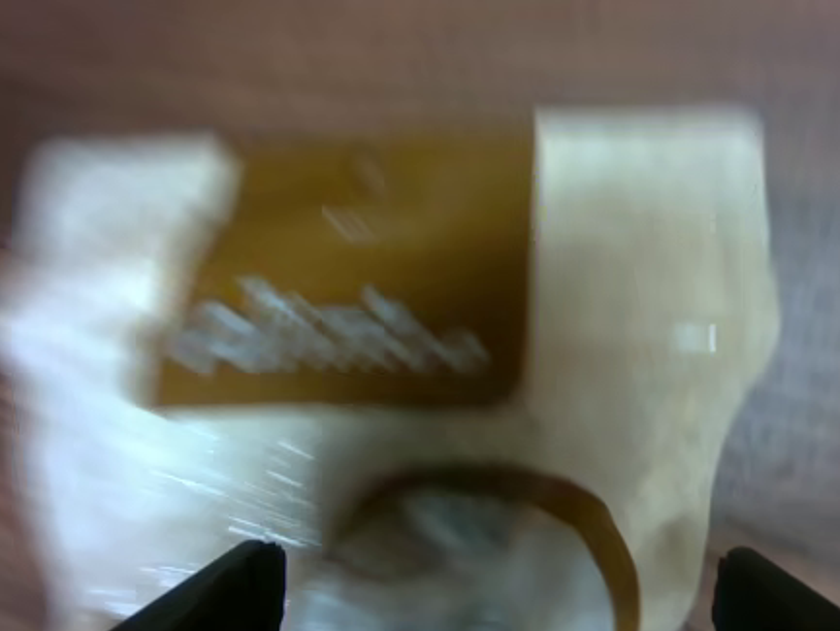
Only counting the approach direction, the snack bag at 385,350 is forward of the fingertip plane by 5.0 cm.
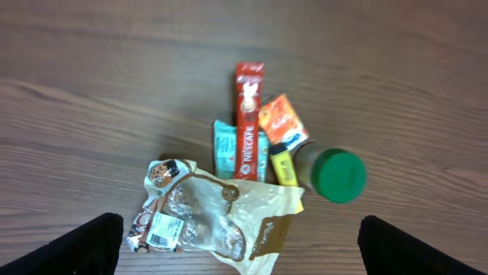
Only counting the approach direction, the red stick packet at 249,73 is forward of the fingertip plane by 23.7 cm.
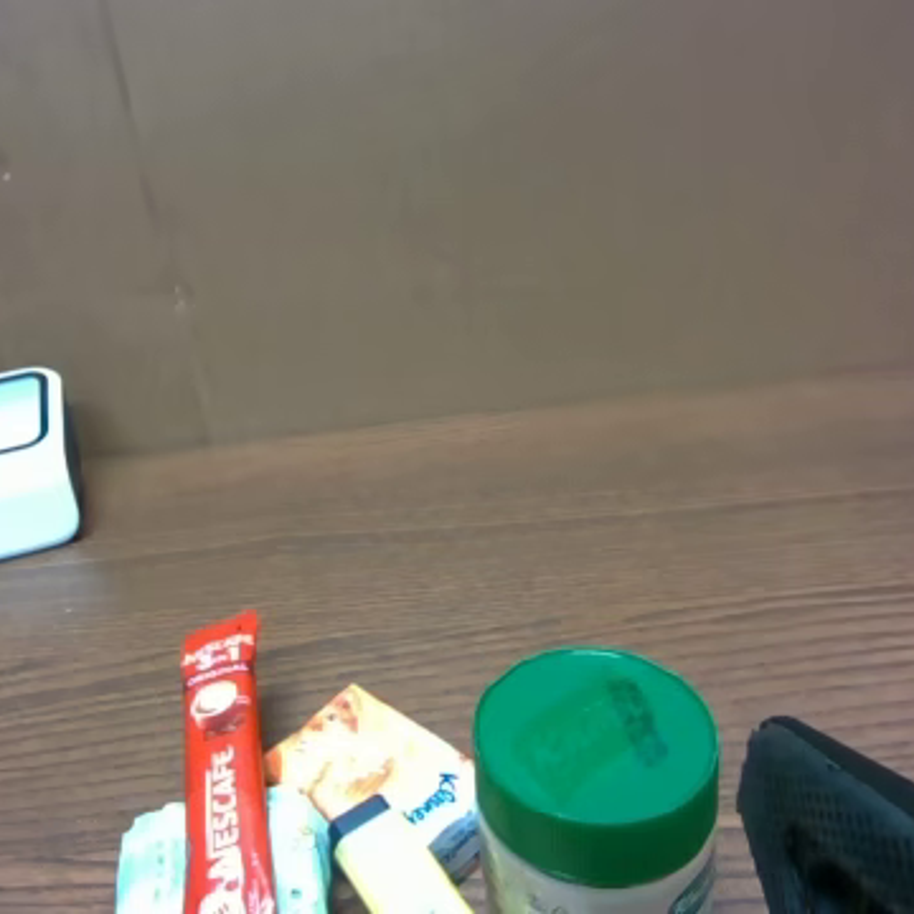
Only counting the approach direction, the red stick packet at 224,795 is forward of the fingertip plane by 12.7 cm.
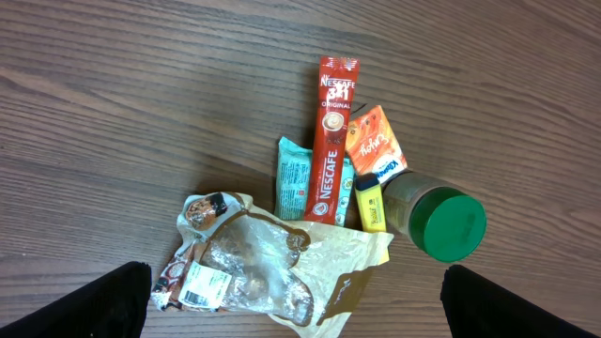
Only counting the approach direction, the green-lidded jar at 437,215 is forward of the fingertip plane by 15.0 cm.
